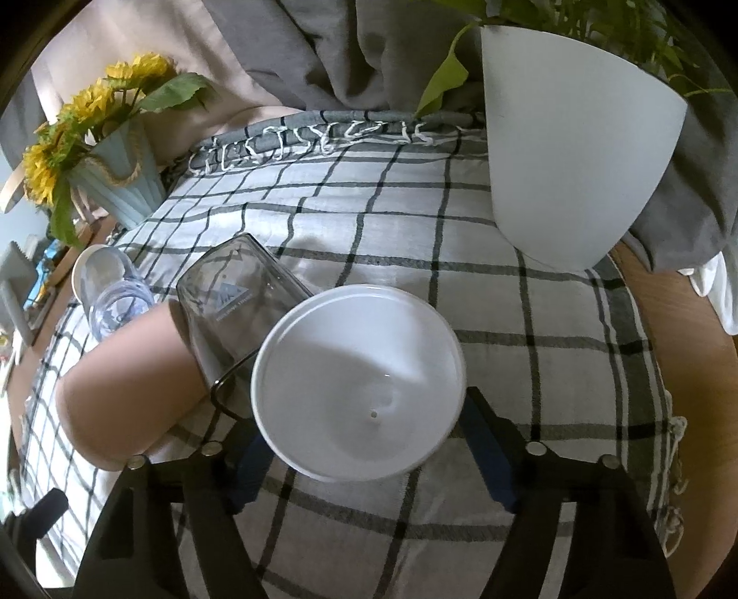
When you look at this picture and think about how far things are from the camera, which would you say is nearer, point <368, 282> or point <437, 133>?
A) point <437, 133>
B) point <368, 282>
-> B) point <368, 282>
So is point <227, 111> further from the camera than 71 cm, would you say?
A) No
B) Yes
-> A) No
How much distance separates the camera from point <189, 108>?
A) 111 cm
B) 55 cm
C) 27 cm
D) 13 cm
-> C) 27 cm
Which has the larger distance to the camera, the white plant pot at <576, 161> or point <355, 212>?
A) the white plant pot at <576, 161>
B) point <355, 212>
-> B) point <355, 212>
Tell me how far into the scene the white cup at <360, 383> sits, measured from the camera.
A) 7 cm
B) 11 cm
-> B) 11 cm
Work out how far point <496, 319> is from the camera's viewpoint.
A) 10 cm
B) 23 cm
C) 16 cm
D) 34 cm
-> C) 16 cm
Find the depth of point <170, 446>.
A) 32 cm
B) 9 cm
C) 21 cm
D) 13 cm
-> D) 13 cm
